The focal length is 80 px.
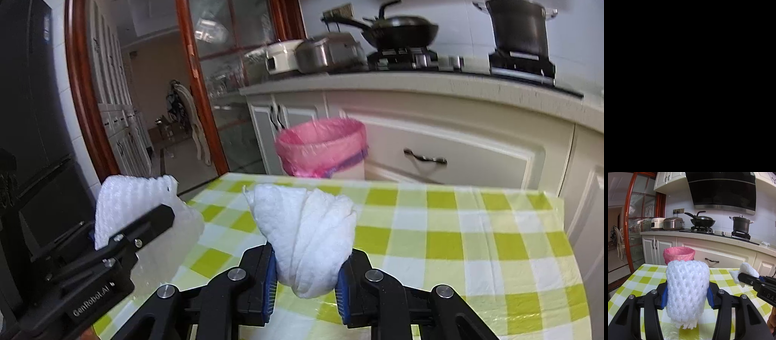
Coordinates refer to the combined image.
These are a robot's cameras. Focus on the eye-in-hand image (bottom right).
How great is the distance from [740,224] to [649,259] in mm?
1346

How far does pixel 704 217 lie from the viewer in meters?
0.825

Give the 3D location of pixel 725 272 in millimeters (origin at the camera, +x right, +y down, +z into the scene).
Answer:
(218, 104, 477)

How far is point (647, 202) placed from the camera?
44.26 inches

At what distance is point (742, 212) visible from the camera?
2.766 feet

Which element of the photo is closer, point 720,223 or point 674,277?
point 674,277

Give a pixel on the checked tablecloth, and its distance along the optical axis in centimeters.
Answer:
[645, 281], 33.5 centimeters

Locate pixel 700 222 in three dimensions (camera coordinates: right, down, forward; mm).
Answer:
(96, -361, 810)

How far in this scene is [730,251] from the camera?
58.2 cm

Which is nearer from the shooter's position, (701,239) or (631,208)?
(701,239)

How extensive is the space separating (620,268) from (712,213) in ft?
7.526

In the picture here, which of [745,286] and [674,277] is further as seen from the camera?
[745,286]

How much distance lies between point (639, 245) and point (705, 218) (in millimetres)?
1258

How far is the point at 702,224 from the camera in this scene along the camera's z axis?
0.826 metres

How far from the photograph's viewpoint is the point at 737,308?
0.063m

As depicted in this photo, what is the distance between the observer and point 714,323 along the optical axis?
0.578ft

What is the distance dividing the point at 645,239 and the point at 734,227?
1.233m

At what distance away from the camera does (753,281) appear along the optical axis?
0.109m
